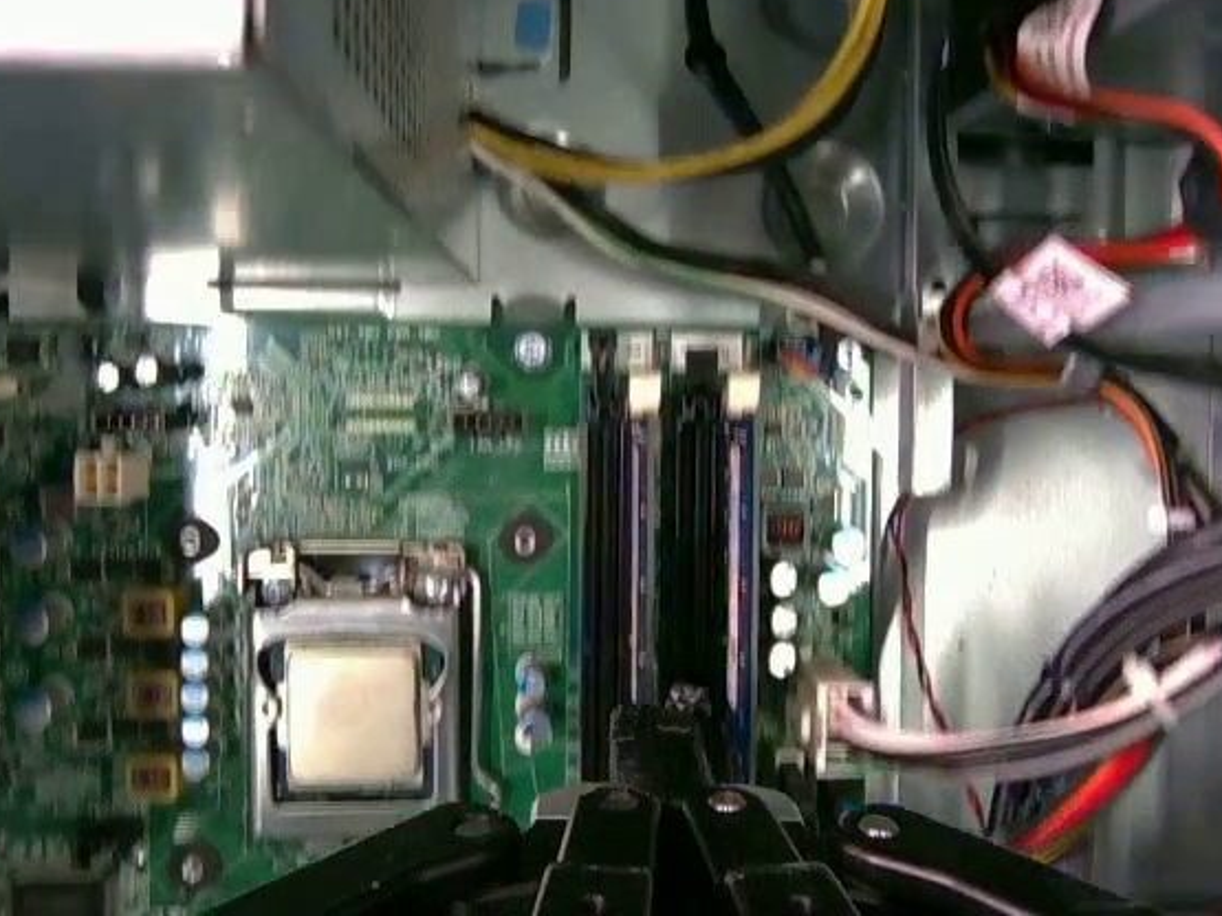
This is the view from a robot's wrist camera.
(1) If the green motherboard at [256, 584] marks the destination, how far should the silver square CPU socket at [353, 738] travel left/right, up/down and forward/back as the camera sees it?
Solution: left 0.022 m; up 0.034 m; forward 0.001 m
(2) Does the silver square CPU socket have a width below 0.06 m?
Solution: yes
